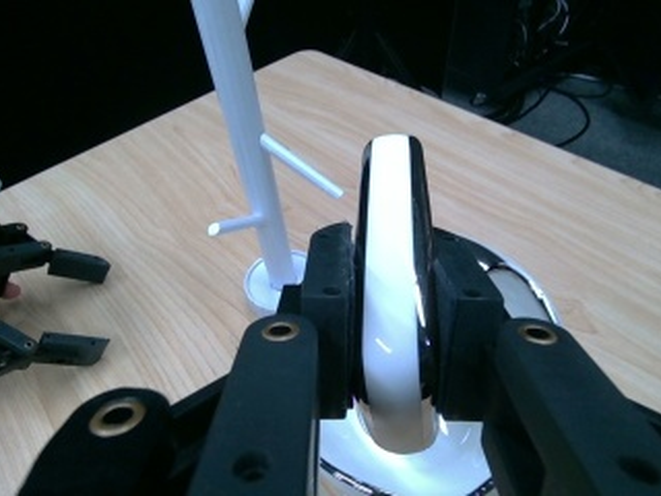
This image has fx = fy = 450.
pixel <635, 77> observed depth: 1.37 m
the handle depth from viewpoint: 0.09 m
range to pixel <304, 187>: 0.43 m
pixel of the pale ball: pale ball not visible
